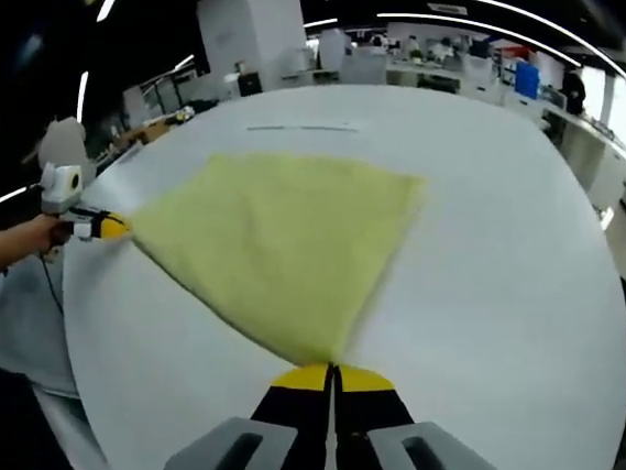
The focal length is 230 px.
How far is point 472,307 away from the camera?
0.126 meters

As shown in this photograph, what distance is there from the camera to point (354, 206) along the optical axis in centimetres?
21.3

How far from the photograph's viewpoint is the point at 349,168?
26.8 centimetres

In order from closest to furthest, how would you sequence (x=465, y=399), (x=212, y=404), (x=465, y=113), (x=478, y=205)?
1. (x=465, y=399)
2. (x=212, y=404)
3. (x=478, y=205)
4. (x=465, y=113)

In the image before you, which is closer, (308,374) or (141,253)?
(308,374)

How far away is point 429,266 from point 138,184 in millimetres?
657

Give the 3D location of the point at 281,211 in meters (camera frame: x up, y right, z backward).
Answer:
(0.023, -0.031, -0.225)

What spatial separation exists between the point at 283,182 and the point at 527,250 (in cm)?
27.1

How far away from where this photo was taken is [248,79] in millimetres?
2278

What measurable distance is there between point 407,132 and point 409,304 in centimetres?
32.7

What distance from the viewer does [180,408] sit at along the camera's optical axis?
107 millimetres

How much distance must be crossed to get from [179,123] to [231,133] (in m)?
0.893

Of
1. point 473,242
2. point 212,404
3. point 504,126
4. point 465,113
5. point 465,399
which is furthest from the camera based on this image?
point 465,113

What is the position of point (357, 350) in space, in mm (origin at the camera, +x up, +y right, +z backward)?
(-68, 26, -125)

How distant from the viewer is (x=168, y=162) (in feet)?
1.711

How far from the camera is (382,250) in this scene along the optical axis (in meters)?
0.172

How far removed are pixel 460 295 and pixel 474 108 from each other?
0.675 meters

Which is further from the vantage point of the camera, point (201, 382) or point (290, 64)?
point (290, 64)

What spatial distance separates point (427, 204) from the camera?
0.209 m

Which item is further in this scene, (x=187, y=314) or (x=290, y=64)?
(x=290, y=64)

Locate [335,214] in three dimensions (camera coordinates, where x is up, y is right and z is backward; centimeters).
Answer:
(1.9, 2.0, -20.9)

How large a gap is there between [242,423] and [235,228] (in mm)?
187

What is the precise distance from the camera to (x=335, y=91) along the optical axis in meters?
0.748
